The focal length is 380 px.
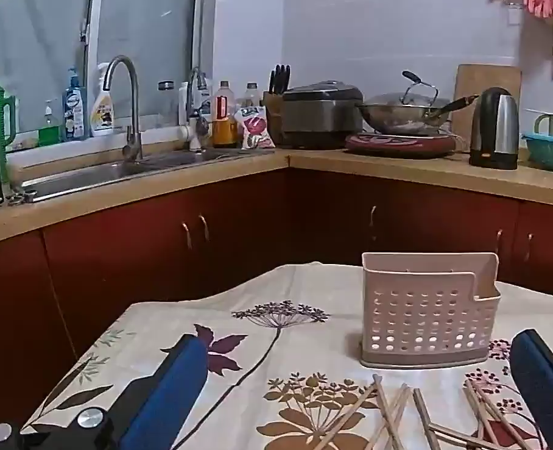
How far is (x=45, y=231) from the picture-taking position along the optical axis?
0.686m

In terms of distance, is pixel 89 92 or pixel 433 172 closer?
pixel 433 172

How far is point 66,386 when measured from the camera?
0.443 meters

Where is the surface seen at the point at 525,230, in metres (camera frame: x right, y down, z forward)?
(0.577, 0.010, 0.730)

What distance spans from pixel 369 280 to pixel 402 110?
32.68 inches

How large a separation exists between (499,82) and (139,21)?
153.9cm

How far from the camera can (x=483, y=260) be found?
1.482 feet

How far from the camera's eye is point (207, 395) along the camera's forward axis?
0.436 m

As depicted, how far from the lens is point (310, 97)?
1.244 meters

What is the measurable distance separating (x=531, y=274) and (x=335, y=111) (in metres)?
0.835

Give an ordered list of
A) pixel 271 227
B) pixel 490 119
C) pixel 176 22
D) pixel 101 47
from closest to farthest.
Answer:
pixel 490 119 < pixel 271 227 < pixel 101 47 < pixel 176 22

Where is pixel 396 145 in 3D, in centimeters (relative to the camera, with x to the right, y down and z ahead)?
(34.9, -23.8, 104.4)

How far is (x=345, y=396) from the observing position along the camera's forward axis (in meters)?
0.420

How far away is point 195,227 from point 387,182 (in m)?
0.527

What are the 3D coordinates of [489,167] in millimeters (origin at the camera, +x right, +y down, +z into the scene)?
(577, -164, 893)

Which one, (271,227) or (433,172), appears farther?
(271,227)

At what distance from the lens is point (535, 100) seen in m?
1.058

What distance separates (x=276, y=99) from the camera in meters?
1.428

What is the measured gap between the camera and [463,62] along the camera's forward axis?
1219 millimetres

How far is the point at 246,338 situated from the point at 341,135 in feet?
2.990

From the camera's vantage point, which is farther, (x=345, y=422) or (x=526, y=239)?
(x=526, y=239)

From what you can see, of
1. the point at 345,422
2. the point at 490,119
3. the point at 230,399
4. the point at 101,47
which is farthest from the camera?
the point at 101,47

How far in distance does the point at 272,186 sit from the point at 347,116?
1.258 feet
